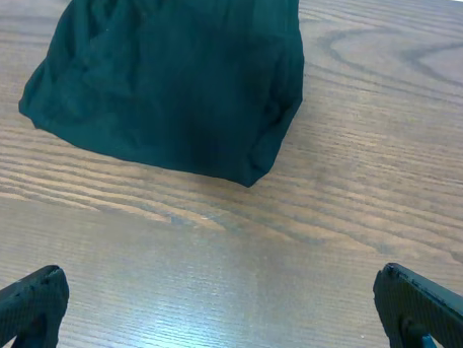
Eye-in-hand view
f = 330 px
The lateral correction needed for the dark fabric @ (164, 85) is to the left.
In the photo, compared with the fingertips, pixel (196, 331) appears lower.
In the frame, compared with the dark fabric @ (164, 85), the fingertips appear lower.
